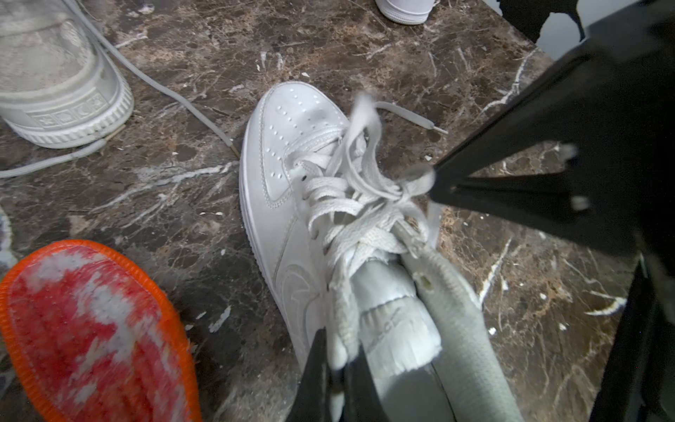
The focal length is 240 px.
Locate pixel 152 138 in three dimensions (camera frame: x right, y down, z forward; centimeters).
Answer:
(-15.2, -5.2, 20.1)

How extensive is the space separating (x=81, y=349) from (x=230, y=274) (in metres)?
0.087

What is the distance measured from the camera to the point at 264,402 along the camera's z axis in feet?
0.502

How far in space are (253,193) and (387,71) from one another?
0.755 feet

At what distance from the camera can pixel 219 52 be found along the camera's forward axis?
0.814ft

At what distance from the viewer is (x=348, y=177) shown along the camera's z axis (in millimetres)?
122

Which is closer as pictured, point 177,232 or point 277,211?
point 277,211

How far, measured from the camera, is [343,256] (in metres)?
0.087

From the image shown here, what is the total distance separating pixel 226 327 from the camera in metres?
0.164

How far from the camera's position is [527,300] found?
214mm

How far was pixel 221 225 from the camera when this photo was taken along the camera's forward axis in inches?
7.36

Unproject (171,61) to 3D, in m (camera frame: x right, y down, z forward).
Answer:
(-0.158, -0.132, 0.233)

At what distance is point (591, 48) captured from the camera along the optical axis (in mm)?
83

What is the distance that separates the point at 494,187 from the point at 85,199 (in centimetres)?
27.1

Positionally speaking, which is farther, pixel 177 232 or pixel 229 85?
pixel 229 85

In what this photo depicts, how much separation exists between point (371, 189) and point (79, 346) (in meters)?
0.190

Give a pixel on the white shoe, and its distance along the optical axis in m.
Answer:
[292, 190], 0.137 m

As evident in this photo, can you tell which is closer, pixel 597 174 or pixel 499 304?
pixel 597 174
